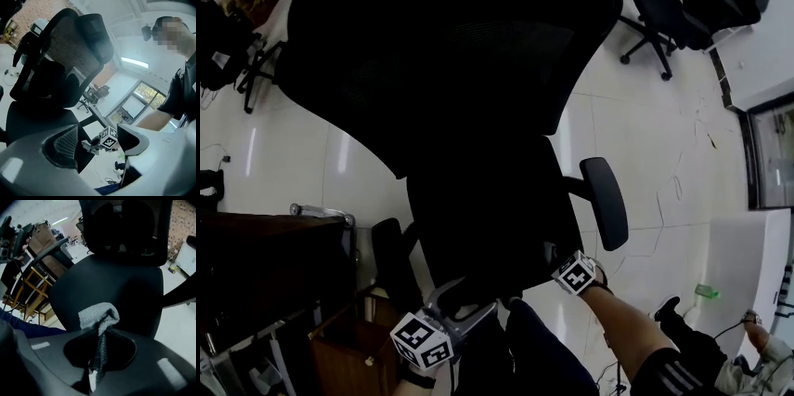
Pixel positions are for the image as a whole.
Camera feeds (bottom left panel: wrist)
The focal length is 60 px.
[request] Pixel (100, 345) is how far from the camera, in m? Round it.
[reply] Measured from the camera, pixel (100, 345) is 0.09 m away.
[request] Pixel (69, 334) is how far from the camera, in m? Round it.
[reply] Measured from the camera, pixel (69, 334) is 0.08 m away.
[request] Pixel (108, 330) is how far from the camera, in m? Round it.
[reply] Measured from the camera, pixel (108, 330) is 0.09 m away.
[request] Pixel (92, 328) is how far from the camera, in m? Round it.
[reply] Measured from the camera, pixel (92, 328) is 0.09 m away.
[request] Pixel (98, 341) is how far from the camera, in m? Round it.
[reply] Measured from the camera, pixel (98, 341) is 0.09 m away.
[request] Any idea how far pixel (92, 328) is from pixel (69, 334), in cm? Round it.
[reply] Going straight from pixel (92, 328) to pixel (69, 334) covers 4 cm.
